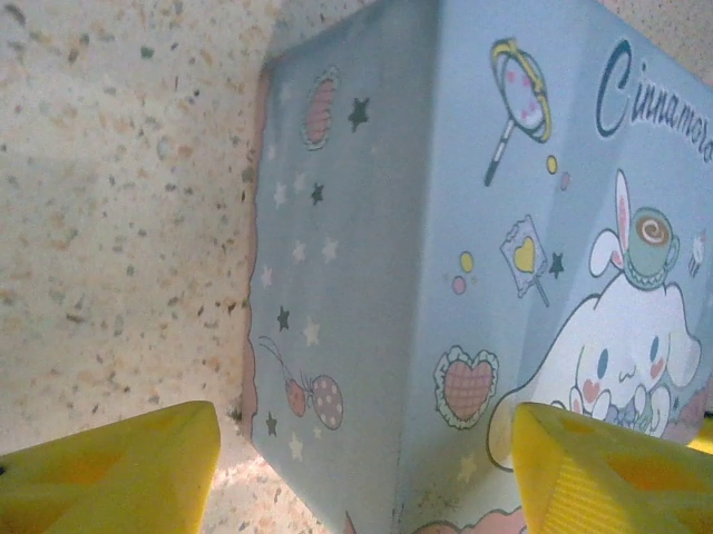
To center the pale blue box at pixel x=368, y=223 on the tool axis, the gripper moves 0.1 centimeters to the right and 4.4 centimeters up.
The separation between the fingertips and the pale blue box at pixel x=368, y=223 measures 4.4 centimeters.
